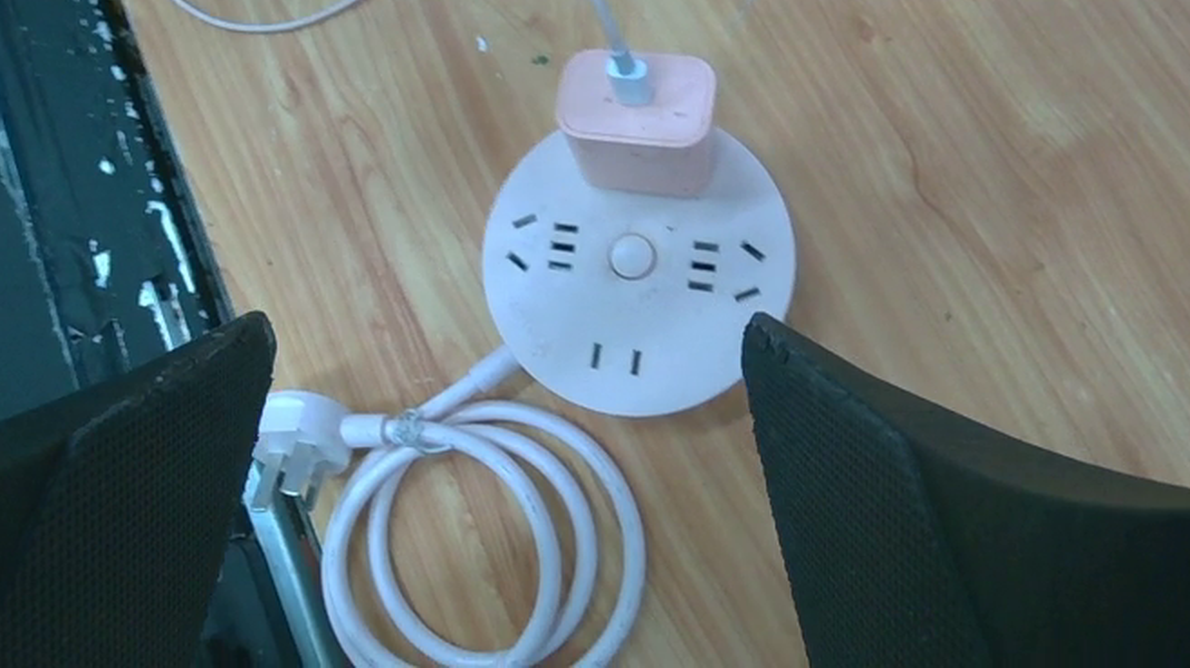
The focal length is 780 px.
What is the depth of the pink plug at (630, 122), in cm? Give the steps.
Real span ≈ 4.2 cm
Endpoints: (559, 117), (713, 128)
Span in pixels = sqrt((713 - 559)^2 + (128 - 117)^2) = 154 px
Distance = focal length * real span / span in pixels = 780 * 4.2 / 154 = 21.3 cm
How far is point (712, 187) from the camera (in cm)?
24.7
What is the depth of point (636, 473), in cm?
26.6
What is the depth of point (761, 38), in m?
0.282
